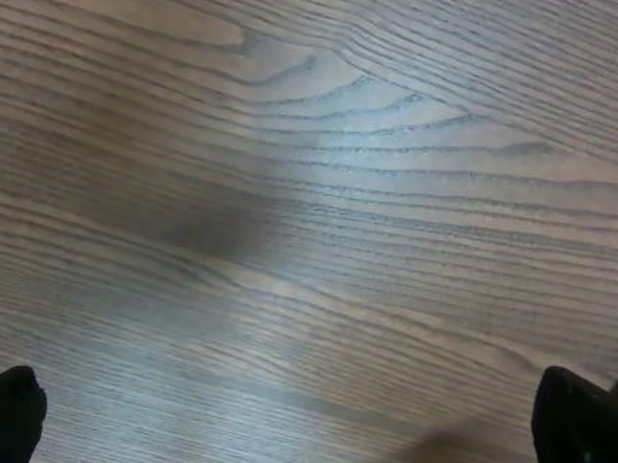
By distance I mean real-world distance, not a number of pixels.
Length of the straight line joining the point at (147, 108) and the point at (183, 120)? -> 2.0 cm
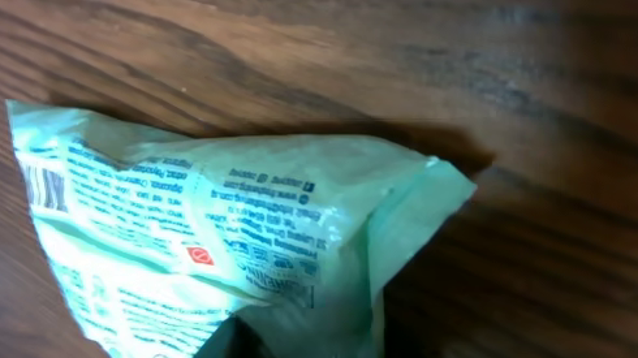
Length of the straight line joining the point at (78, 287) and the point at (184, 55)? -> 7.5 cm
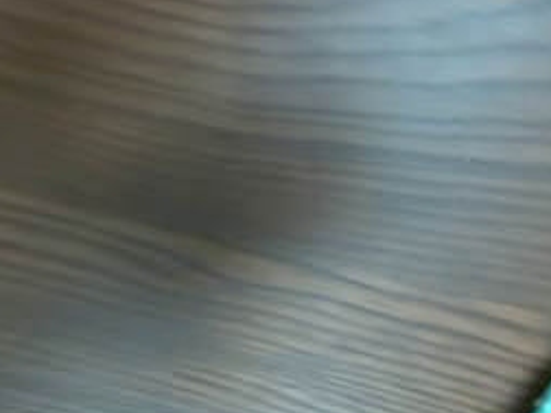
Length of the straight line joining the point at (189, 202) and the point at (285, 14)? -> 7.6 cm
